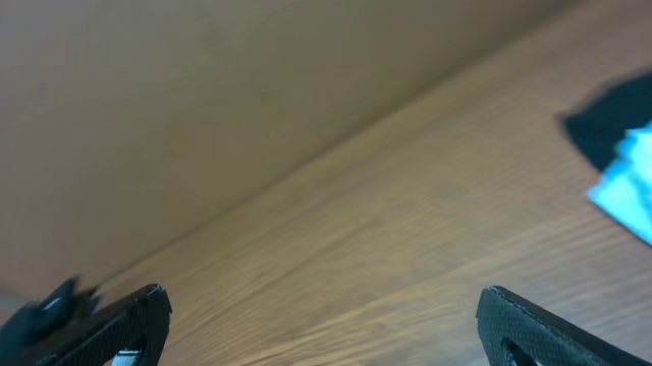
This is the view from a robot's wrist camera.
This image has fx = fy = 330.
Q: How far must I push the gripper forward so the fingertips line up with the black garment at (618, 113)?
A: 244 mm
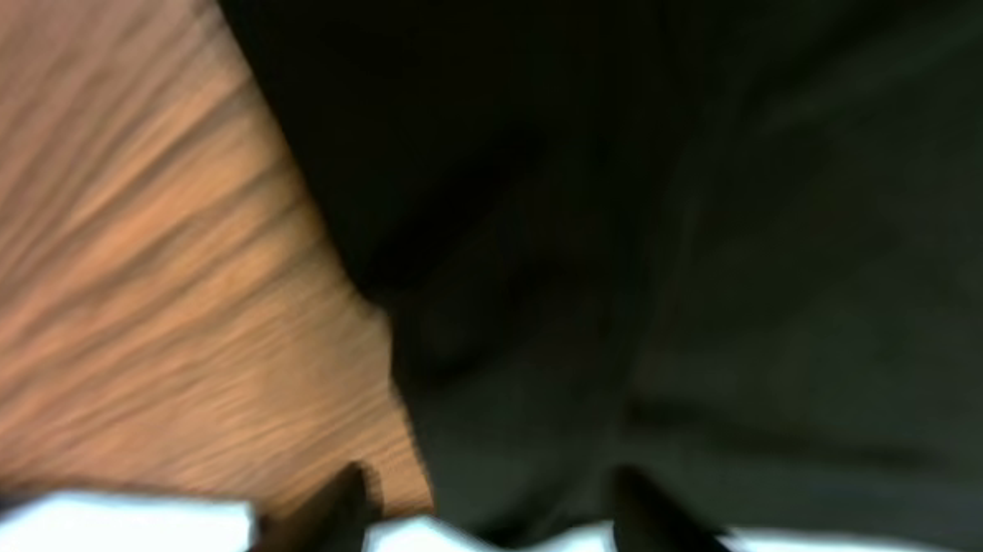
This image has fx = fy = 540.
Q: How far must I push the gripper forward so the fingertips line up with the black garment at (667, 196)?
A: 24 mm
